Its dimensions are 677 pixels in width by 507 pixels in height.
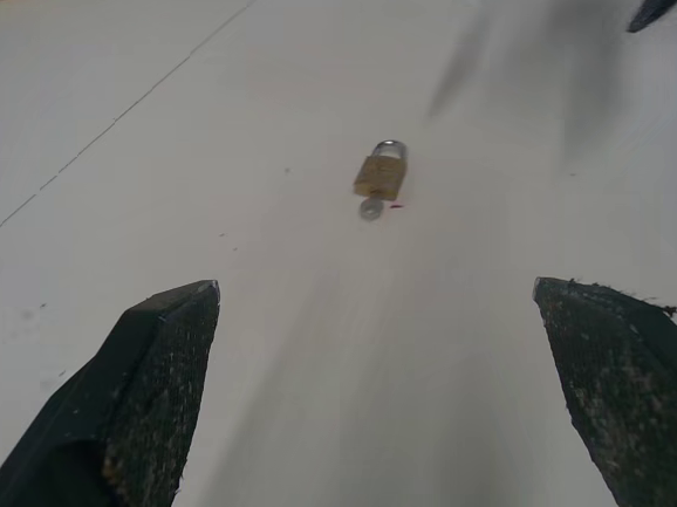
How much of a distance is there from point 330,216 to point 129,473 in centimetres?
18.6

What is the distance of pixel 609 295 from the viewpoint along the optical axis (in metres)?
0.082

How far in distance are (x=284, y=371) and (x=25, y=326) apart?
137 mm

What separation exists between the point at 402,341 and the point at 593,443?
108mm

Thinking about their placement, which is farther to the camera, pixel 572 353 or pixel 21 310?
pixel 21 310

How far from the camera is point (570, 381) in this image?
88 mm

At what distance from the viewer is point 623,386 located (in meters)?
0.071

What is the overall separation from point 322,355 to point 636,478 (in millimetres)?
133

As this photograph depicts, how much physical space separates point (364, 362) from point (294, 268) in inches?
2.38

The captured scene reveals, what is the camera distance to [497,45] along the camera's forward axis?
31.4 centimetres

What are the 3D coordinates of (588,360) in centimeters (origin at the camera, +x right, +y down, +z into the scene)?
(4.5, 1.9, 8.1)

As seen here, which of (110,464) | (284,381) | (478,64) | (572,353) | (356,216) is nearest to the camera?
(110,464)

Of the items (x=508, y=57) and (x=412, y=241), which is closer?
(x=412, y=241)

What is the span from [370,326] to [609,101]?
19.7 centimetres

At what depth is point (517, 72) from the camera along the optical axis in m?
0.292

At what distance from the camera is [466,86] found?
29.0 cm

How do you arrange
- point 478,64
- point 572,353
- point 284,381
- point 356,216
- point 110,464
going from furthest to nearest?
point 478,64 → point 356,216 → point 284,381 → point 572,353 → point 110,464

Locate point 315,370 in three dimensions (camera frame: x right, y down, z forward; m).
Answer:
(-0.009, 0.047, 0.187)

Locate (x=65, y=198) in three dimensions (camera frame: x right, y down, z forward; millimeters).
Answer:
(-169, -34, 283)

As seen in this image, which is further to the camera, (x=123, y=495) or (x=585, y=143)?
(x=585, y=143)

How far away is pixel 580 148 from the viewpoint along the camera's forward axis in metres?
0.243

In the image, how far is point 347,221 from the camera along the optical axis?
23.5 centimetres

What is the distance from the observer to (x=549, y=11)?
0.331 m
